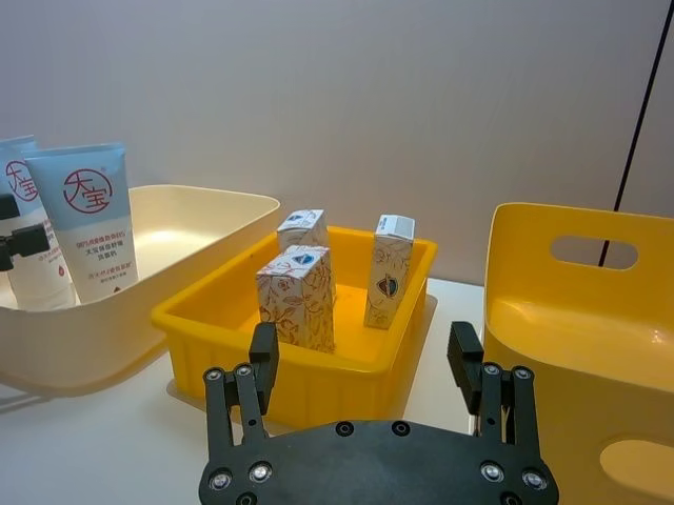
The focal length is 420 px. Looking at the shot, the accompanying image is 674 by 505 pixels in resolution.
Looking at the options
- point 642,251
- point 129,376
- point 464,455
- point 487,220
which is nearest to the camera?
point 464,455

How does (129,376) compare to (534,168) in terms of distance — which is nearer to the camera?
(129,376)

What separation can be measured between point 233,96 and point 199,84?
0.054m

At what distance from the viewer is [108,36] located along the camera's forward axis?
1.907 ft

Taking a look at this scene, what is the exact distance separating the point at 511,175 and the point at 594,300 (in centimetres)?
15.9

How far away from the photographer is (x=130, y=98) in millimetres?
609

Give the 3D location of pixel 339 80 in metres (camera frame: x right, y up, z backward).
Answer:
(0.001, 0.205, -0.490)

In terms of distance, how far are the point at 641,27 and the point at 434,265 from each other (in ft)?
1.025

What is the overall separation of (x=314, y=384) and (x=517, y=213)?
0.291 m

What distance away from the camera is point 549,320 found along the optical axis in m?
0.440

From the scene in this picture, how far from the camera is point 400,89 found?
46.9cm

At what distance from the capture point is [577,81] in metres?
0.407

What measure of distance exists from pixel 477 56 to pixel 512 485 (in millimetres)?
433

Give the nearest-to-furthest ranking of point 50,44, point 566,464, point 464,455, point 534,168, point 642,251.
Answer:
point 464,455, point 566,464, point 642,251, point 534,168, point 50,44

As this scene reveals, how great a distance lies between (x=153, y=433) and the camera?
288 millimetres

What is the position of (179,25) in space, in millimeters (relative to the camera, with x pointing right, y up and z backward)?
(-209, 298, -537)

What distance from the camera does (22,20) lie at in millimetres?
626

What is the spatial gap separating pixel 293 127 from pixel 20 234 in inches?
13.18

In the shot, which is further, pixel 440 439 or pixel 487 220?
pixel 487 220

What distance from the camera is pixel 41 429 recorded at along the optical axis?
289 millimetres

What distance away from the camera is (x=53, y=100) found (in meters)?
0.666

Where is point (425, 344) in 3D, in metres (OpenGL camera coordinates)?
(0.084, -0.089, -0.399)

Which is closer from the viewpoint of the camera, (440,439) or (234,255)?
(440,439)
